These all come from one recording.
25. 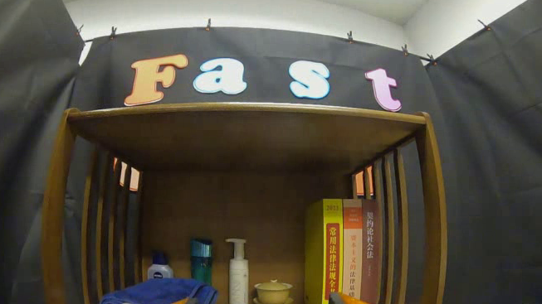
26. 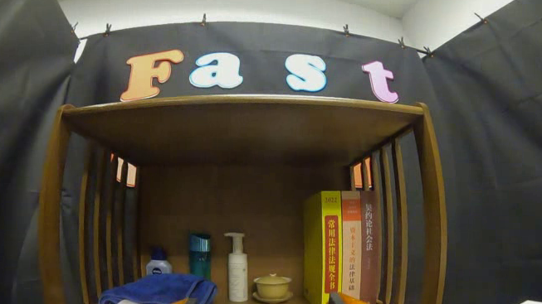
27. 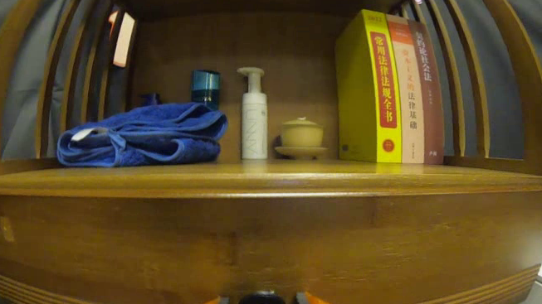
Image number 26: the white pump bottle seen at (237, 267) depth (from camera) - 561mm
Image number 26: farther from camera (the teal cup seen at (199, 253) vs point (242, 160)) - point (242, 160)
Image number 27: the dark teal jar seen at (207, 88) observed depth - 466mm
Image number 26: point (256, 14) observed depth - 1837mm
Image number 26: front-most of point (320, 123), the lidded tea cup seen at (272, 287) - point (320, 123)
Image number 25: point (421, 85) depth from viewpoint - 1639mm
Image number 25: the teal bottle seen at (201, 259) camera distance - 557mm
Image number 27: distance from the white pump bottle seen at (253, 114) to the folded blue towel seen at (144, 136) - 252mm
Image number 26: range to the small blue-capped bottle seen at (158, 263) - 540mm
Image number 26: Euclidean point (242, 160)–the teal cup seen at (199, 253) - 273mm
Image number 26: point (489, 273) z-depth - 886mm
